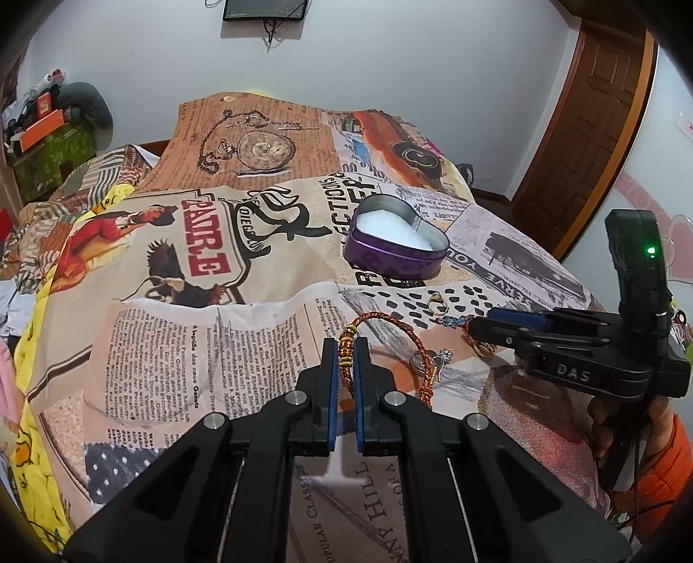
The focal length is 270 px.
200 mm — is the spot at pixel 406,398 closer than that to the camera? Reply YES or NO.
YES

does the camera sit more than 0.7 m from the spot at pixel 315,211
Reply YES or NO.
NO

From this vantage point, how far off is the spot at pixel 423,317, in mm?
About 204 mm.

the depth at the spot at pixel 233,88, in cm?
Looks like 103 cm.

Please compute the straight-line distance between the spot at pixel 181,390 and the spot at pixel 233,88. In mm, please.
They're about 1475 mm apart.

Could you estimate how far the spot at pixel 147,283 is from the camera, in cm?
Roughly 17 cm from the viewpoint.

